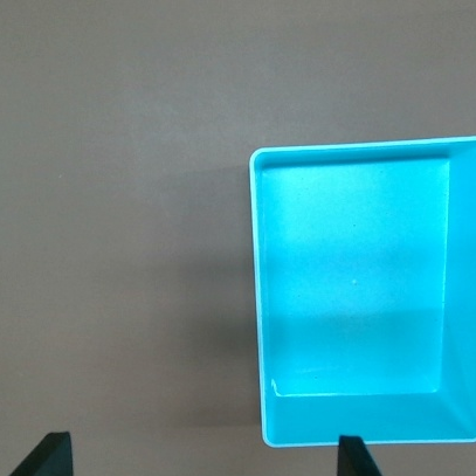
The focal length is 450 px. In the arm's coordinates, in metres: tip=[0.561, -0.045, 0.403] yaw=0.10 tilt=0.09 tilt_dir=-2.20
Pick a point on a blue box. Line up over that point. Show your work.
Blue box: pixel (378, 234)
Going straight down, the gripper lands at: (246, 270)
Gap right in the image ≈ 0.160 m
Gap up in the image ≈ 0.043 m
Image right, in the arm's axes = (cos(yaw), sin(yaw)) = (cos(0.10), sin(0.10)) = (0.995, 0.100)
Image up, in the arm's axes = (-sin(yaw), cos(yaw)) = (-0.100, 0.995)
Move = gap right × image right + gap up × image up = 0.160 × (0.995, 0.100) + 0.043 × (-0.100, 0.995) = (0.155, 0.059) m
New position = tip + move = (0.561, -0.045) + (0.155, 0.059) = (0.716, 0.014) m
Length of the move = √(0.155² + 0.059²) = 0.166 m
Already lined up (within 0.02 m)? 0.166 ≥ 0.02, so no
